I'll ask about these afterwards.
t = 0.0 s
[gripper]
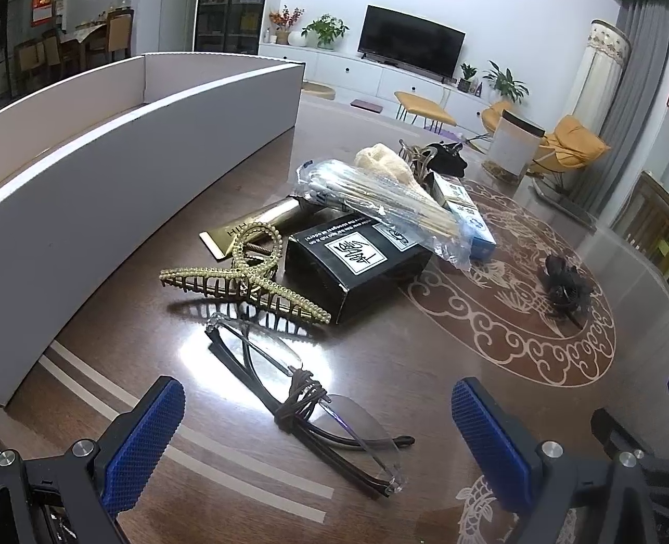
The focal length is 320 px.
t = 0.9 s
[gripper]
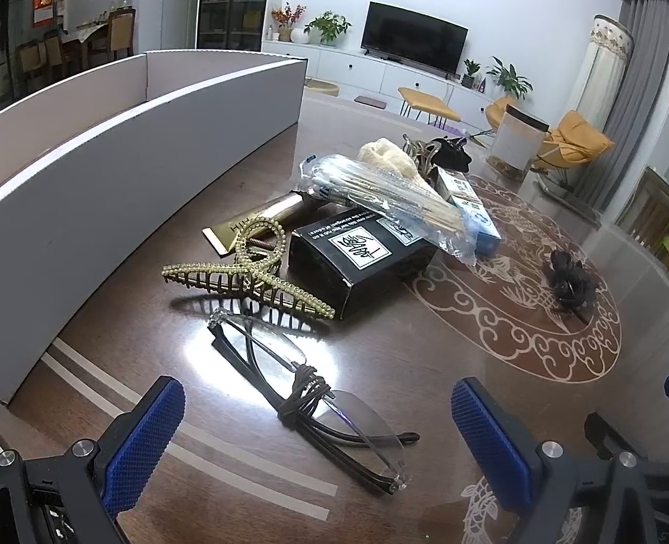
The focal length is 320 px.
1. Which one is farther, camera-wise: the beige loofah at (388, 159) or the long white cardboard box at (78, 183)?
The beige loofah.
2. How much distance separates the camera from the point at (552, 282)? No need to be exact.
291 mm.
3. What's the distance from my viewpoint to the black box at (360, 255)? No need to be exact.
201 mm.
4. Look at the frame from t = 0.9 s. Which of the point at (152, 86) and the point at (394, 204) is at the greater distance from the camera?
The point at (152, 86).
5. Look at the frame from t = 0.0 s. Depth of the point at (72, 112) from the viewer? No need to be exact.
300 mm.
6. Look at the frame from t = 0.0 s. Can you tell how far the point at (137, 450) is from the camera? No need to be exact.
66 mm.
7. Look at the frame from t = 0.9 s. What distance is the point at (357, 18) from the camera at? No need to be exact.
2245 mm.
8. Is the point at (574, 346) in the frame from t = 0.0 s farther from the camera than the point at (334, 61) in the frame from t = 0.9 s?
No.
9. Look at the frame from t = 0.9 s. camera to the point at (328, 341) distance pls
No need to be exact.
194 mm.
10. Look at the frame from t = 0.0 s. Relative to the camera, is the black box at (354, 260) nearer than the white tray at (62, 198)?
No.
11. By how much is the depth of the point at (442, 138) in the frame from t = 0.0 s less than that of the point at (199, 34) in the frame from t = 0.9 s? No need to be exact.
1878 mm.
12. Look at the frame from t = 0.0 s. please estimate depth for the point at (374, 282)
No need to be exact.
203 mm.
